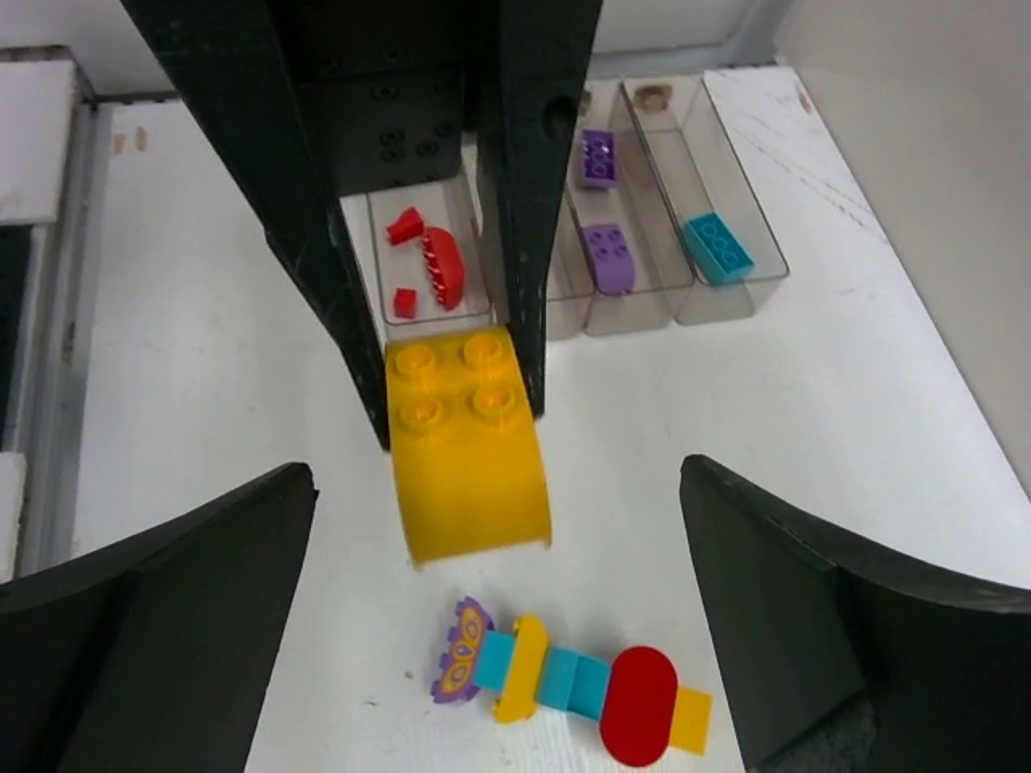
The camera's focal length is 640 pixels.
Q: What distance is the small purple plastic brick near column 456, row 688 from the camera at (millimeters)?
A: 369
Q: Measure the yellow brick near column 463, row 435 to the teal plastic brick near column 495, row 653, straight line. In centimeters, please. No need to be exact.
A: 28
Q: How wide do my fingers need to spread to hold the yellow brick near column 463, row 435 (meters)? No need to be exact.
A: 0.03
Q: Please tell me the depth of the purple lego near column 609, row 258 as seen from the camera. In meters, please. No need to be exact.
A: 0.51
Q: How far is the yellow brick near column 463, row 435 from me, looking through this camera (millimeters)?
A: 139
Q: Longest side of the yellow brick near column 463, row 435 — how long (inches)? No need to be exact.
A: 2
